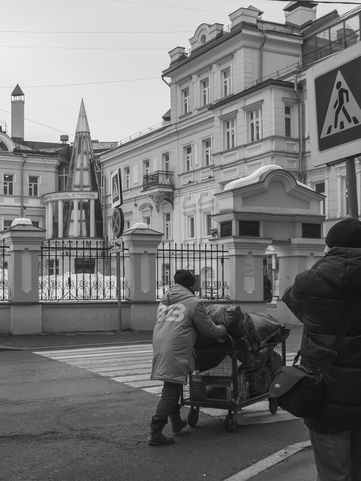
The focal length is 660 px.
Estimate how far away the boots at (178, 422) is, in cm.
652.0
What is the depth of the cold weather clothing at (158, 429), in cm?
605.0
